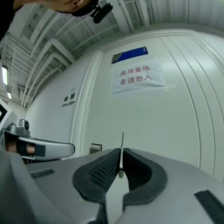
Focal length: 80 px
The segment joining the surface at column 180, row 144 and the paper sign seen at column 138, row 75 has a length of 40.0 cm.
In terms of distance to the camera, between the surface at column 180, row 144 and the small blue label seen at column 129, row 54 the larger belongs to the small blue label seen at column 129, row 54.
Along the camera's viewing axis, the paper sign seen at column 138, row 75 is 38.7 cm out.
The estimated depth of the surface at column 64, row 149 from the camera is 13.0 cm.
